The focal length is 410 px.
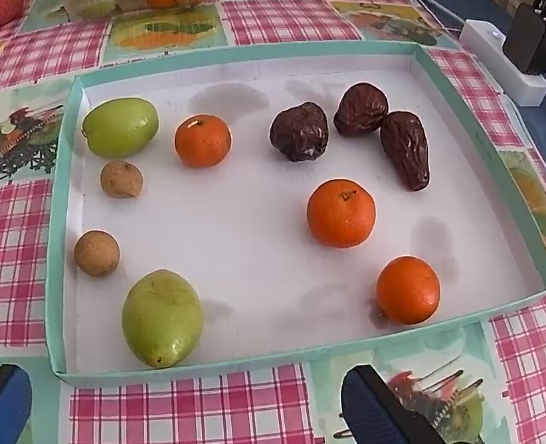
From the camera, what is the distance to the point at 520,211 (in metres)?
0.240

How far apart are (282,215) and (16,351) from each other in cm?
17.4

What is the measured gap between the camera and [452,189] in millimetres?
269

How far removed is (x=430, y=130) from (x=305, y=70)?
112 millimetres

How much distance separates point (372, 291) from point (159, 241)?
0.125 meters

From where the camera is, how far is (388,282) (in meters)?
0.206

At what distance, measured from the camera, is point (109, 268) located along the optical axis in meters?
0.205

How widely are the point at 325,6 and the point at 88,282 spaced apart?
0.382m

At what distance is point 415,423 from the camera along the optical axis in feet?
0.265

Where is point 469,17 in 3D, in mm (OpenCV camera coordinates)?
(277, -272, 455)

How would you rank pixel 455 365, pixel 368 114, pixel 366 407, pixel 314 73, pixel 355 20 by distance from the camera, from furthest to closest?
pixel 355 20, pixel 314 73, pixel 368 114, pixel 455 365, pixel 366 407

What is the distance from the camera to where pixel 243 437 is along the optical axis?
0.572 feet

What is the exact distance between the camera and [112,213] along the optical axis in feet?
0.779

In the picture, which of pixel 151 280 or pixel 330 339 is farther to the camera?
pixel 330 339

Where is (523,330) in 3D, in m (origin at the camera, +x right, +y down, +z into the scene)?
(0.165, 0.062, 0.220)

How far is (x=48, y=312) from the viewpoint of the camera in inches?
6.73

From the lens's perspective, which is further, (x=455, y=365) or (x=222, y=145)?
(x=222, y=145)

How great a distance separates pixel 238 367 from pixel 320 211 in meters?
0.091

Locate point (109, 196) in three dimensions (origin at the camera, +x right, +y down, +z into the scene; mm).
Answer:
(-102, -17, 244)

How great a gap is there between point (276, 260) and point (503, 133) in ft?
0.819

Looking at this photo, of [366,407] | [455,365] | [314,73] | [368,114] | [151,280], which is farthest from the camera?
[314,73]

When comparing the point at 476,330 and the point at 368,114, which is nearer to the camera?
the point at 476,330

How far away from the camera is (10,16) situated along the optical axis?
0.387 m
